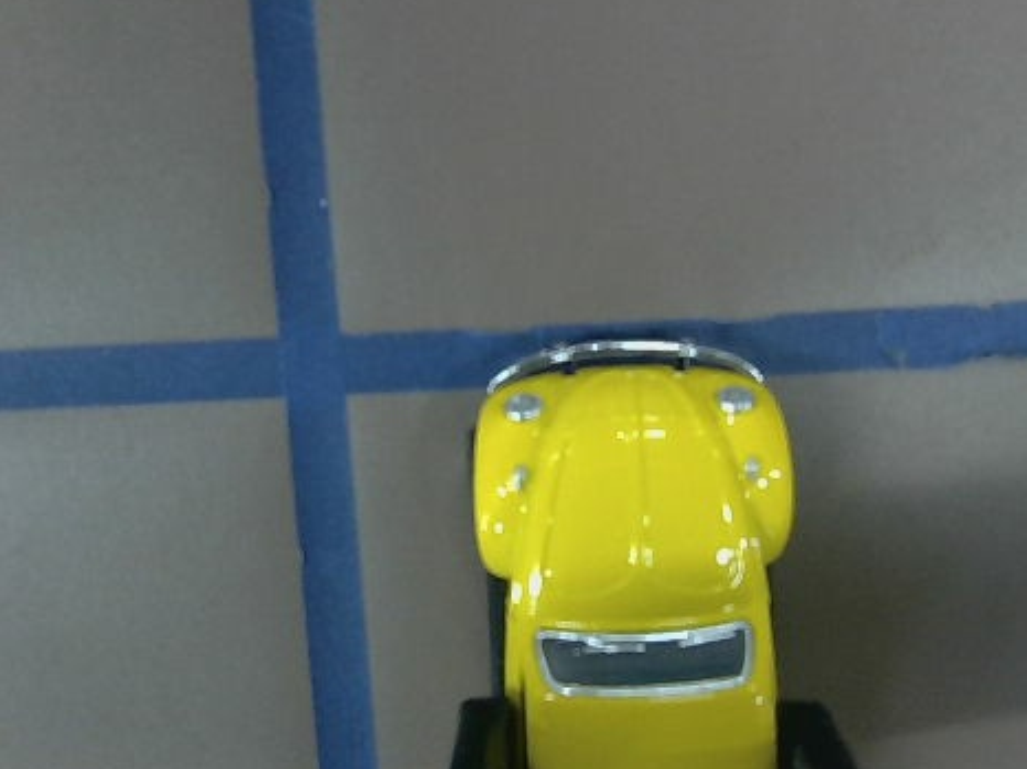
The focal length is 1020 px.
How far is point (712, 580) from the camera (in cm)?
14.0
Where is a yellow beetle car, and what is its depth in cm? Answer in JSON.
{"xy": [633, 459], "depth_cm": 14.4}
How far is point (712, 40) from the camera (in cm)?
16.5
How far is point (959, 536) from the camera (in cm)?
17.5
